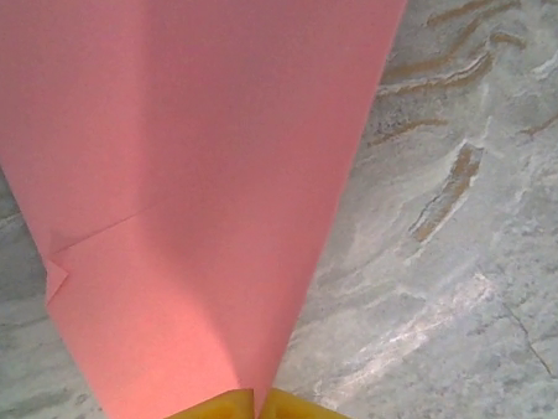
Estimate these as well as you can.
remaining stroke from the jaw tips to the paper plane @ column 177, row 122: 27 mm.
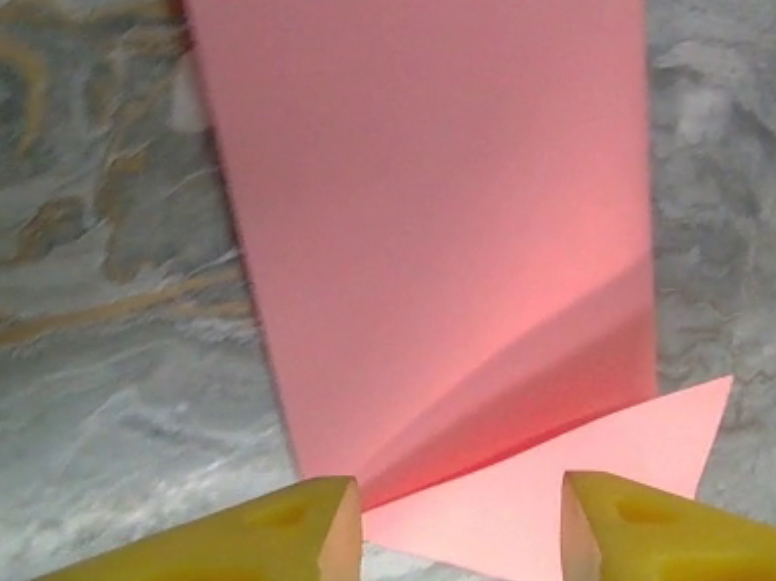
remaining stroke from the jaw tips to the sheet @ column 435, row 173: 69 mm.
